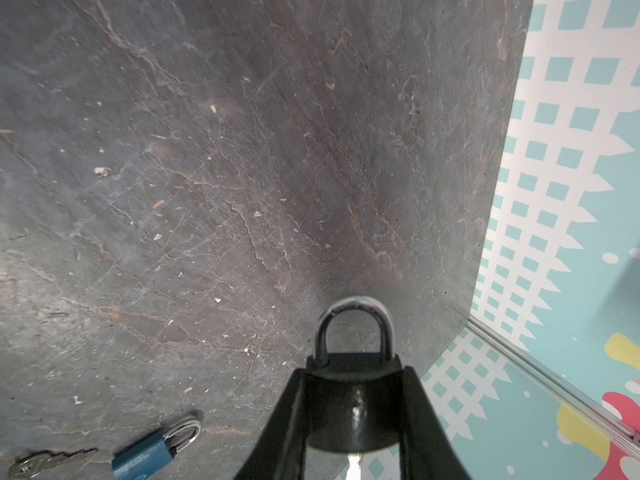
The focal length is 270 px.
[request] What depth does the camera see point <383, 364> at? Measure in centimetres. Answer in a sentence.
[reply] The distance from the camera to point <383, 364> comes out to 8.6 centimeters.
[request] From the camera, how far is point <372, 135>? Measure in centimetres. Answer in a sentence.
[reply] The z-distance from the camera to point <372, 135> is 25.5 centimeters.
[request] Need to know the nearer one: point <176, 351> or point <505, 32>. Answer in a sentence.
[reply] Of point <176, 351> and point <505, 32>, nearest the camera position is point <176, 351>.
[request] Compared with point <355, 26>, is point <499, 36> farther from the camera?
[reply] yes
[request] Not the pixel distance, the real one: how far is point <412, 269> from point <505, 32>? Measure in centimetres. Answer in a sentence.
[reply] The direct distance between point <412, 269> and point <505, 32> works out to 31.8 centimeters.
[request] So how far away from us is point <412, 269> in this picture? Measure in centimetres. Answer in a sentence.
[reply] The range from the camera to point <412, 269> is 41.8 centimeters.
